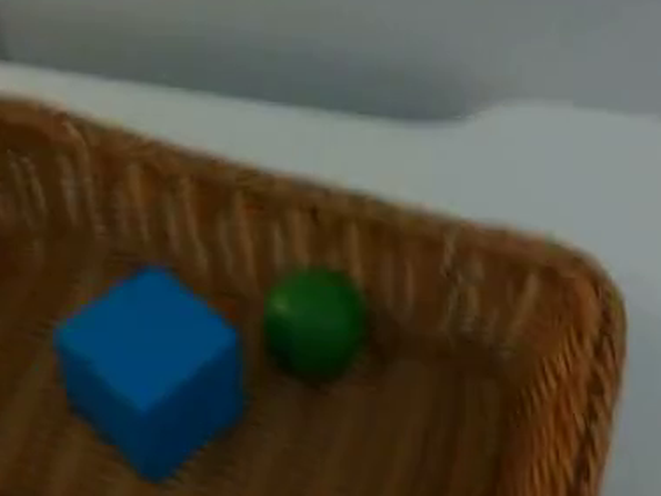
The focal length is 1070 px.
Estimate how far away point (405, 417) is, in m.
0.447
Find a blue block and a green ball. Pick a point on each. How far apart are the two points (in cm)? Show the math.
Blue block: at (152, 366), depth ≈ 39.1 cm
Green ball: at (317, 308), depth ≈ 42.9 cm
Offset across the image ≈ 6.7 cm
Depth offset = 42.9 − 39.1 = 3.8 cm
Distance = √(offset across the image² + depth offset²) = √(6.7² + 3.8²) = 7.7 cm
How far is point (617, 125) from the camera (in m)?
0.569
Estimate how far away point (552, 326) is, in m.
0.427
